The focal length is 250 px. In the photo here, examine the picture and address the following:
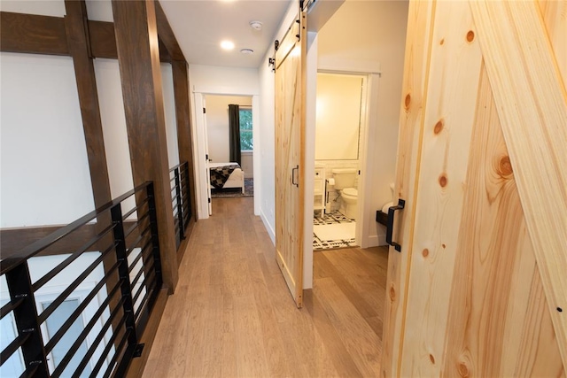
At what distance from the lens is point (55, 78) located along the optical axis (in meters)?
2.26

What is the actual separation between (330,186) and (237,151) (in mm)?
4361

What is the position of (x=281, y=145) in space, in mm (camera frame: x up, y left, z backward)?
(427, 22, -2480)

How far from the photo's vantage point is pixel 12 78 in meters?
2.21

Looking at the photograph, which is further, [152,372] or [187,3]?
[187,3]

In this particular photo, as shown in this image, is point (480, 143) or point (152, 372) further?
point (152, 372)

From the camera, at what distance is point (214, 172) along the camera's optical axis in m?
6.02

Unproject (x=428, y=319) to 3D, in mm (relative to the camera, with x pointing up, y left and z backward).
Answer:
(-407, -453, -788)

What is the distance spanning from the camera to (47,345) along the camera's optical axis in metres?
0.94

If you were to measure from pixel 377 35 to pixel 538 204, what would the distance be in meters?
2.89

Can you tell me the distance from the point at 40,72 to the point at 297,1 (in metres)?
2.32

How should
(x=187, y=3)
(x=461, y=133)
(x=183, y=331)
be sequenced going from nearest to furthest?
(x=461, y=133)
(x=183, y=331)
(x=187, y=3)

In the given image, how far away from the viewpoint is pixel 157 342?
1.71 metres

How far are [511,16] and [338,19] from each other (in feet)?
8.43

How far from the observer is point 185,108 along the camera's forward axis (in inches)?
144

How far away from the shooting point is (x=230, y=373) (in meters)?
1.48

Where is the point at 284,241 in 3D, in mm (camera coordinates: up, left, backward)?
(-508, -13, -2449)

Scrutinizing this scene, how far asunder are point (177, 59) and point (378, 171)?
3.06 m

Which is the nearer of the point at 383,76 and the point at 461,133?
the point at 461,133

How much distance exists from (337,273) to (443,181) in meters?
2.04

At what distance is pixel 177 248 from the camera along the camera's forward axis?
2.97m

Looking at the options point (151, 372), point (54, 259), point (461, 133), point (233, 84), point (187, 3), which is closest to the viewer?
point (461, 133)

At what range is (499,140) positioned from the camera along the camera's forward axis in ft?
1.82
